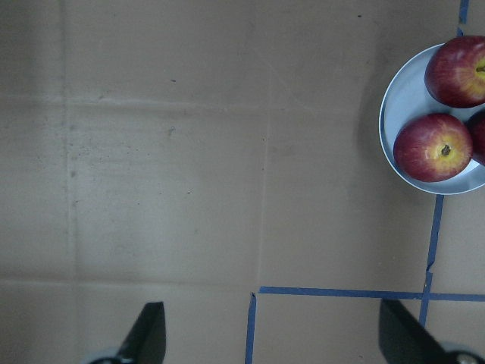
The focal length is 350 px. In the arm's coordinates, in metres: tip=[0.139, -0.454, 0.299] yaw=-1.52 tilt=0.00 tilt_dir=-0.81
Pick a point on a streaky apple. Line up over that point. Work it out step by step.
Streaky apple: at (433, 147)
Going straight down, the gripper lands at: (254, 205)
Gap right in the picture ≈ 0.197 m
Gap up in the picture ≈ 0.072 m
Picture right, in the arm's axes = (cos(yaw), sin(yaw)) = (cos(-1.52), sin(-1.52)) = (0.051, -0.999)
Picture up, in the arm's axes = (-sin(yaw), cos(yaw)) = (0.999, 0.051)
Move = gap right · picture right + gap up · picture up = 0.197 · (0.051, -0.999) + 0.072 · (0.999, 0.051) = (0.082, -0.193) m
Goal = tip + move = (0.139, -0.454) + (0.082, -0.193) = (0.221, -0.647) m
Distance to move = √(0.082² + (-0.193)²) = 0.210 m
Lined up before moving (within 0.02 m)? 0.210 ≥ 0.02, so no
